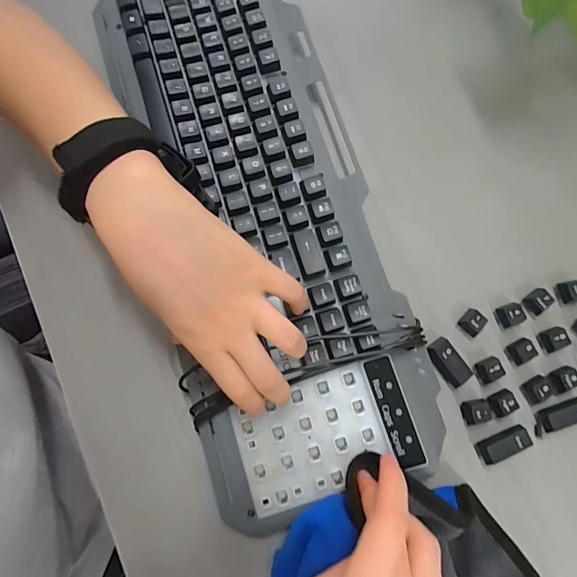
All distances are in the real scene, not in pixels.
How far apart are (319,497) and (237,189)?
0.22 metres

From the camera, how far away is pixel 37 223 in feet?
0.95

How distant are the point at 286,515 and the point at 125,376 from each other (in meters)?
0.15

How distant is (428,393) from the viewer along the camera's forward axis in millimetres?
265

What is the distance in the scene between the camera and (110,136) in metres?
0.19

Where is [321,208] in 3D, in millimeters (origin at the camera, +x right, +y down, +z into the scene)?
(24, -59, 277)

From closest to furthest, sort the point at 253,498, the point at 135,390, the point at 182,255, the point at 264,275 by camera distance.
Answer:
the point at 182,255 < the point at 264,275 < the point at 253,498 < the point at 135,390

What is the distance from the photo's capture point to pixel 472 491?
0.881 ft

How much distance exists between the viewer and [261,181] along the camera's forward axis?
28.2 cm

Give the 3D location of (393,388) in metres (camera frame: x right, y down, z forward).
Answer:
(0.071, 0.067, 0.262)

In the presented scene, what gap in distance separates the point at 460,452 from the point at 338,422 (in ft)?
0.30

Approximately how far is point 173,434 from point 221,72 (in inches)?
10.89

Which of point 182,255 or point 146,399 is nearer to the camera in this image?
point 182,255

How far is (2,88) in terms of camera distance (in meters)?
0.22

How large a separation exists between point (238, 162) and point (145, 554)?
28.2cm

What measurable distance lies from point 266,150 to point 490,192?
0.814ft

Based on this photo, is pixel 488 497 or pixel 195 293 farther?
pixel 488 497

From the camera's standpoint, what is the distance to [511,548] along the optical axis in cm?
26.1

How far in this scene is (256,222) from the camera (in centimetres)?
28.0

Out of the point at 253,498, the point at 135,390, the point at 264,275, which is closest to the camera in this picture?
the point at 264,275

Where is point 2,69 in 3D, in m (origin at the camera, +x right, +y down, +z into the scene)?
(-0.168, -0.128, 0.217)

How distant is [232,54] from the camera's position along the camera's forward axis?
0.983 feet

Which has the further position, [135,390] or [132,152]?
[135,390]
